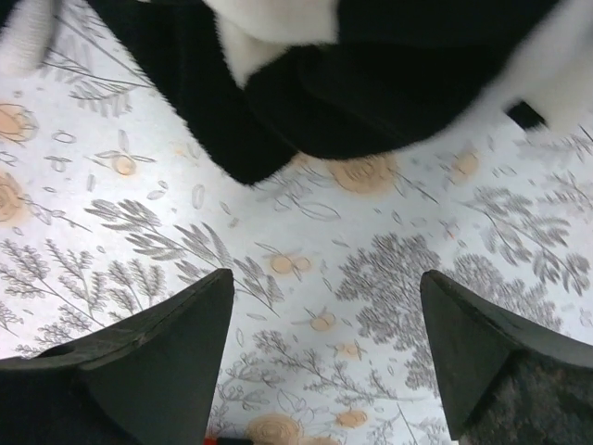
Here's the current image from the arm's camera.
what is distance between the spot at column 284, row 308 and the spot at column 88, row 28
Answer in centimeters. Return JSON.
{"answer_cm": 15.9}
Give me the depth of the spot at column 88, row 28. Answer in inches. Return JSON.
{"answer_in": 6.3}
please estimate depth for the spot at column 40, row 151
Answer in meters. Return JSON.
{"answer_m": 0.184}
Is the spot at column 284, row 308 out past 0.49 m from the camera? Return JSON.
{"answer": false}
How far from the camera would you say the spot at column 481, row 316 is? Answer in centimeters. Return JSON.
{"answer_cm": 9.1}
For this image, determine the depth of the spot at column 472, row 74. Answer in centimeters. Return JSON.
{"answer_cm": 11.0}
